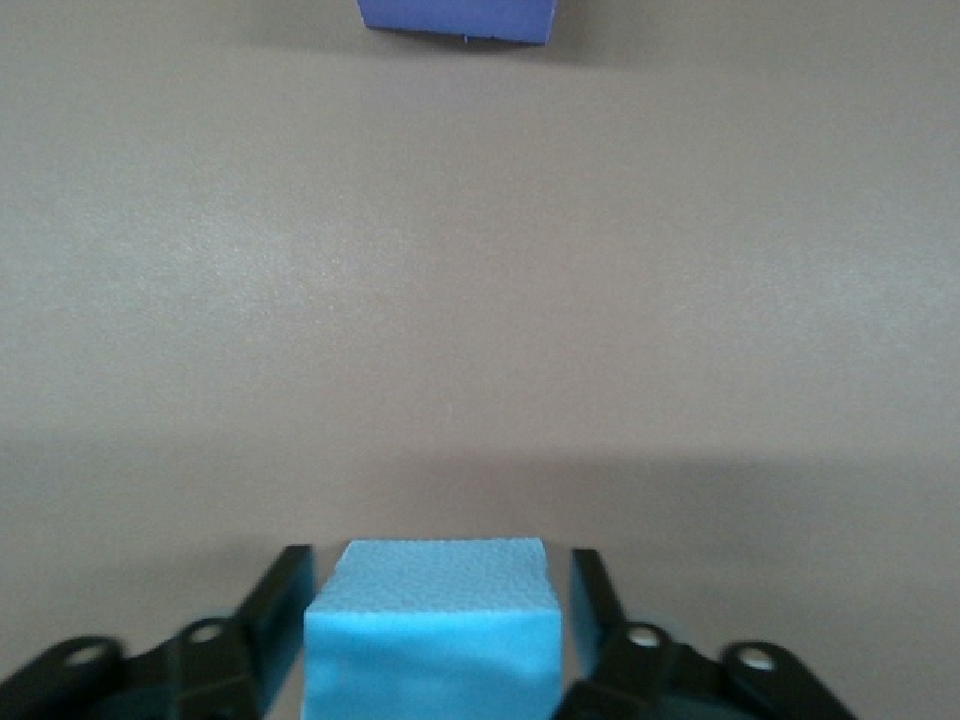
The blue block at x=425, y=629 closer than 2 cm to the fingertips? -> no
